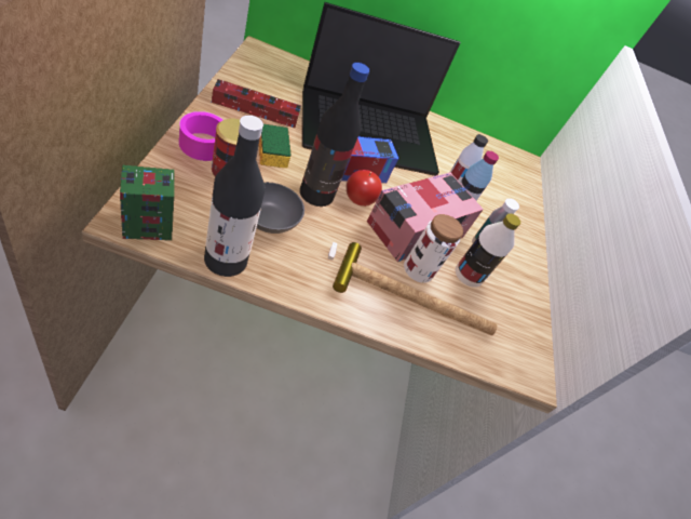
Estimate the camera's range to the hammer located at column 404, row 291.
94.0 cm
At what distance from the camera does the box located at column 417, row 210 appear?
98.2 cm
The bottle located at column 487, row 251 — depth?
95.4 cm
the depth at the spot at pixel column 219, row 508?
144.0 cm
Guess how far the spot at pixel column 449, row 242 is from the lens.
90.1 cm
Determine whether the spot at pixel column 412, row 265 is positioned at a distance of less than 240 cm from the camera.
Yes
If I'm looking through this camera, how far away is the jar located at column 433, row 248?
91.5 cm
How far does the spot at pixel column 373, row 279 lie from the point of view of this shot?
93.9 cm
